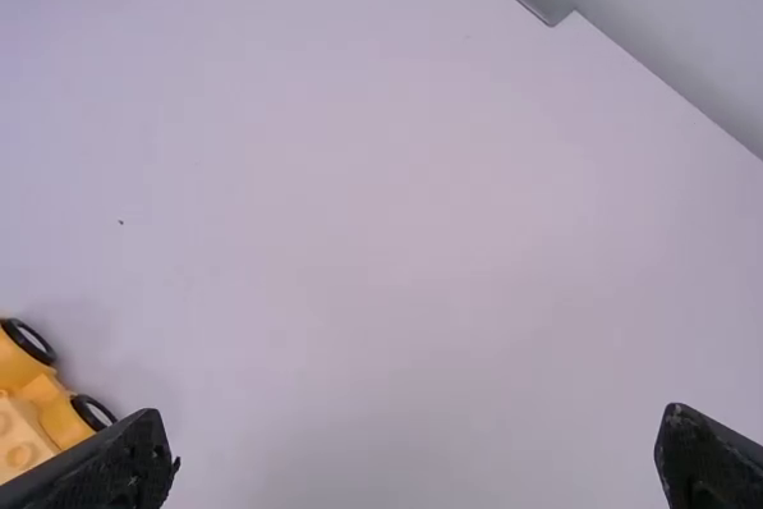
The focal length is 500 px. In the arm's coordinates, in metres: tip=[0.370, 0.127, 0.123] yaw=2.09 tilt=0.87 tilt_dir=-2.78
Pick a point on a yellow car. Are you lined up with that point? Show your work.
Yellow car: pixel (46, 418)
Where the gripper would land, going straight down: (357, 453)
Offset right in the picture ≈ -0.129 m
Offset up in the picture ≈ 0.013 m
Picture right, in the arm's axes = (cos(yaw), sin(yaw)) = (cos(2.09), sin(2.09)) = (-0.496, 0.868)
Picture up, in the arm's axes = (-sin(yaw), cos(yaw)) = (-0.868, -0.496)
Move = offset right · picture right + offset up · picture up = -0.129 · (-0.496, 0.868) + 0.013 · (-0.868, -0.496) = (0.053, -0.118) m
Target = tip + move = (0.370, 0.127) + (0.053, -0.118) = (0.423, 0.009) m
Length of the move = √(0.053² + (-0.118)²) = 0.129 m
Lined up (within 0.02 m)? 0.129 ≥ 0.02, so no
